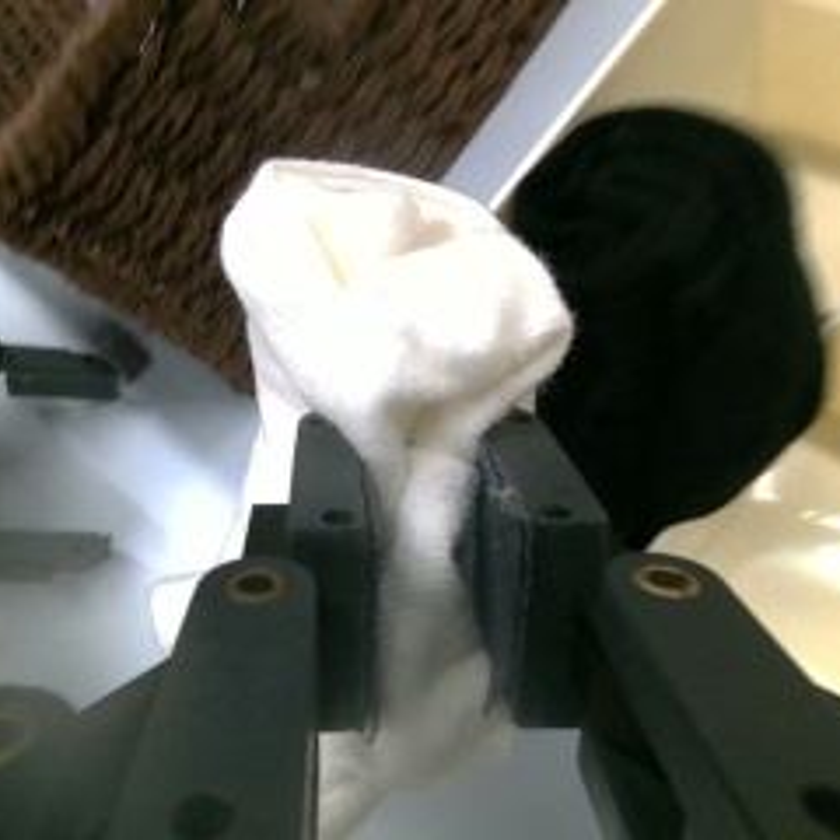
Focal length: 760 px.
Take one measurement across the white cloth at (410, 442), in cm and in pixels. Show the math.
True size ≈ 7.4 cm
Opposite edges: (384, 172), (443, 771)
Size in the image = √((443 - 384)² + (771 - 172)²) = 602 px
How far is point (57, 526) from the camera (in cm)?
28.3
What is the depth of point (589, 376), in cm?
14.2
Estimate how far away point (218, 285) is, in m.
0.216
